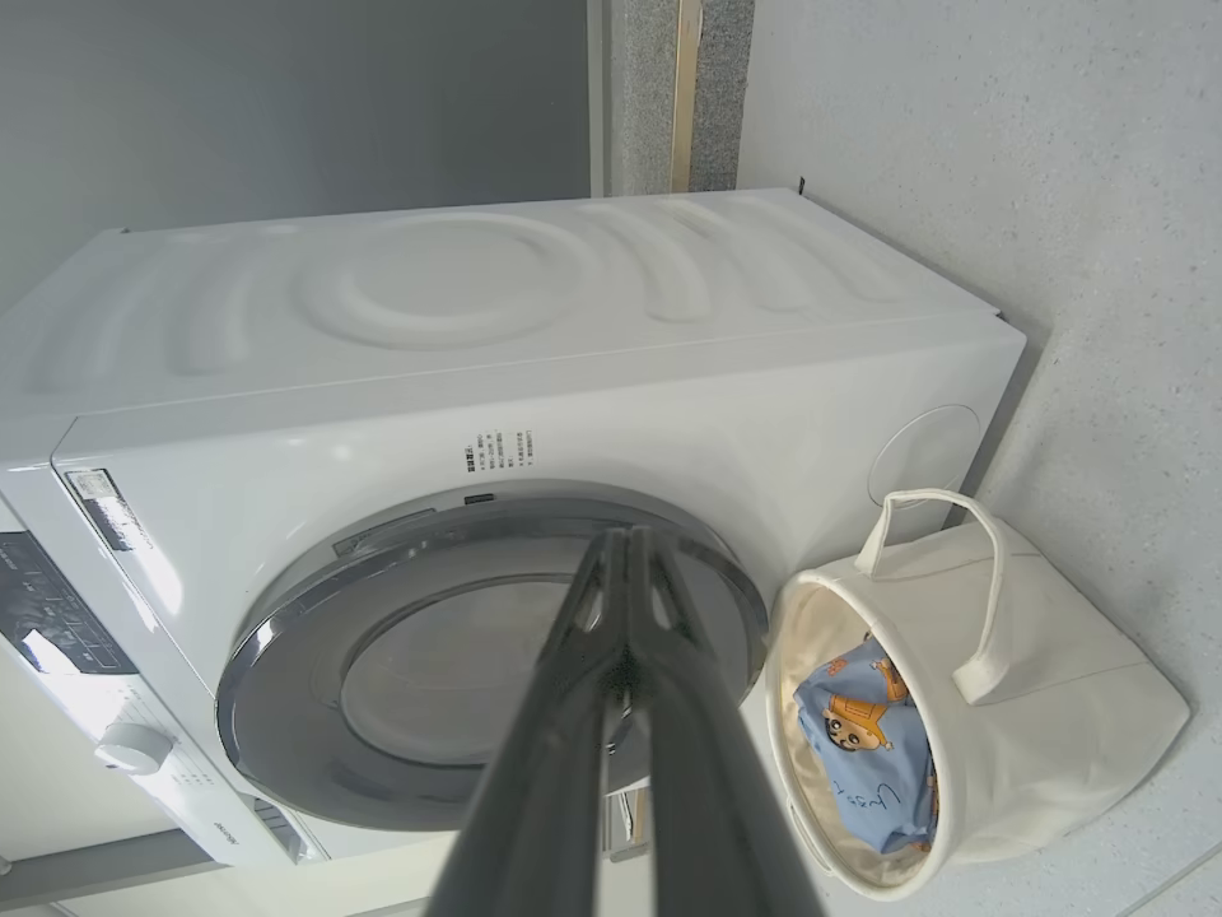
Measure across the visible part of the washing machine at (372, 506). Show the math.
True span ≈ 84.4 cm
Edge pixels: (95, 752), (729, 192)
Span in the image = √((729 − 95)² + (752 − 192)²) = 846 px
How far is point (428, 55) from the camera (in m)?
0.89
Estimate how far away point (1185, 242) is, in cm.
40.9
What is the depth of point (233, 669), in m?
0.46
